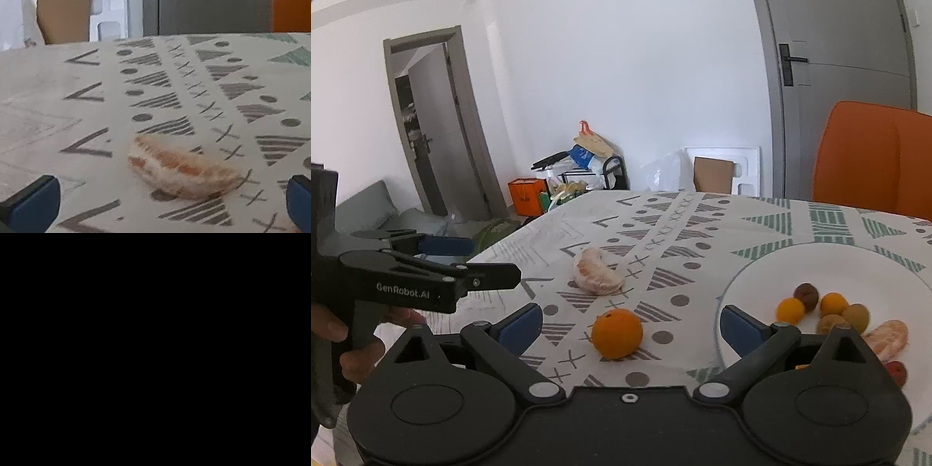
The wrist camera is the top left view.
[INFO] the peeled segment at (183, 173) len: 0.08m
